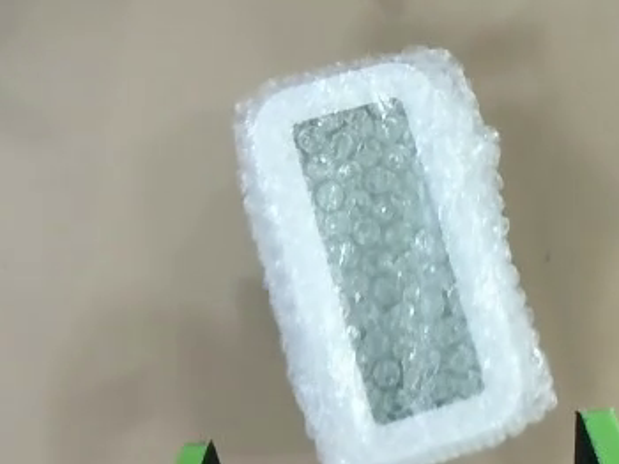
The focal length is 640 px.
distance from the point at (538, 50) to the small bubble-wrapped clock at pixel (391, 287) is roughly 5 in
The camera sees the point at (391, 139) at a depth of 9 in.
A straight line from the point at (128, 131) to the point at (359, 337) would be 6 in long.
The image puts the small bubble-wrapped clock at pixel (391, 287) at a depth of 8 in.
